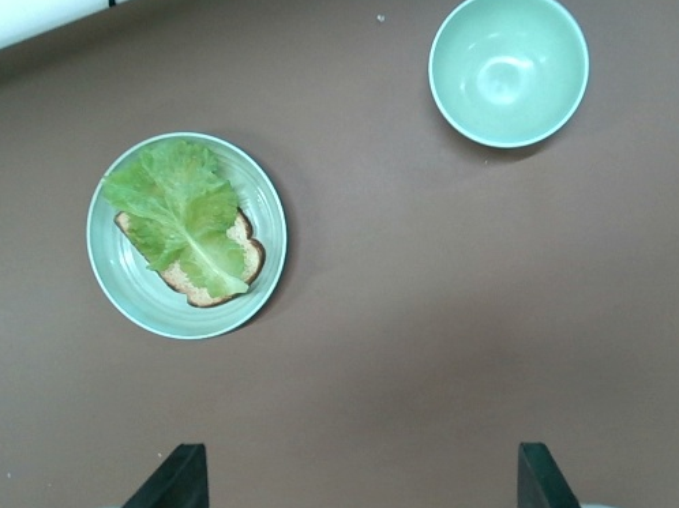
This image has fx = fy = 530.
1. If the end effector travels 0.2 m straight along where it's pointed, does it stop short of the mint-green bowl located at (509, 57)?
yes
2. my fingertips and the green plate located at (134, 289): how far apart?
About 0.441 m from the green plate located at (134, 289).
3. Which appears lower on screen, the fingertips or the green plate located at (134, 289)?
In the shot, the fingertips appear lower than the green plate located at (134, 289).
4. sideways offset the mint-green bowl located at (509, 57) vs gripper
Roughly 0.112 m right.
